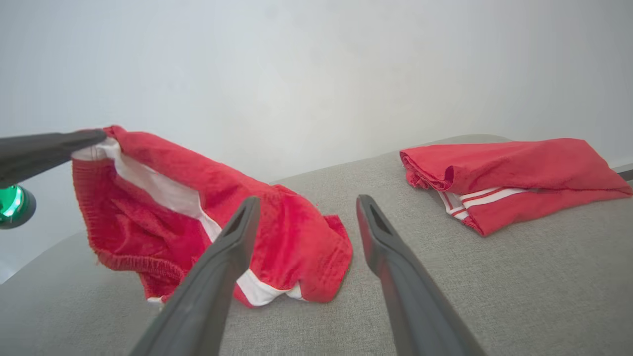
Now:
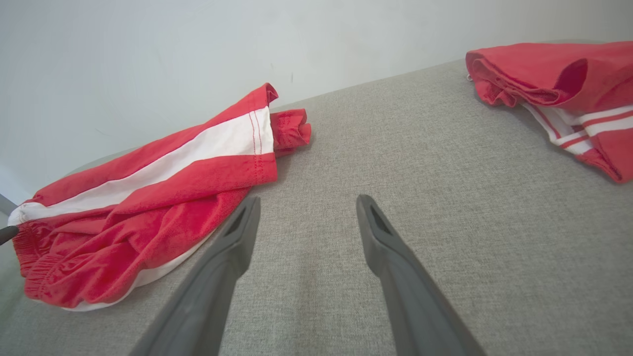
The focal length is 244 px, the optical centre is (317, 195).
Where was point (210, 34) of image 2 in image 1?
[212, 127]
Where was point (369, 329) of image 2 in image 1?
[337, 335]
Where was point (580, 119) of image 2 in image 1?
[460, 198]
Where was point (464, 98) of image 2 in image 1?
[399, 181]
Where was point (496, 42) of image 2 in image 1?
[430, 134]
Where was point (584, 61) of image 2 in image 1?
[452, 167]
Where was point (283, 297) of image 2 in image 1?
[280, 322]
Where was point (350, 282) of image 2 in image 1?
[325, 307]
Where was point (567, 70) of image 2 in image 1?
[447, 170]
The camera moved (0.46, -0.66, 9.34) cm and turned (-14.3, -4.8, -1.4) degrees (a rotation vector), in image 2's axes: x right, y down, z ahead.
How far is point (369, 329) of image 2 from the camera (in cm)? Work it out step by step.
Match in image 1: (337, 335)
Lens distortion: small
With the camera's turn undone = (337, 335) rotated by (14.3, 4.8, 1.4) degrees = (352, 264)
Disparity in y = 264 − 329 = -65 px
Pixels from centre = 264 − 195 = 69 px
Depth = (focal length × move down − pixels from centre × move ahead) / disparity = (244 × (-0.66) − 69 × 9.34) / (-65) = (-161.04 − 644.46) / (-65) = -805.5 / (-65) = 12.4 cm
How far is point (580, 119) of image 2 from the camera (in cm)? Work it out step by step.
Match in image 1: (460, 198)
Lens distortion: too large to triangulate
Estimated depth ≈ 15.7 cm
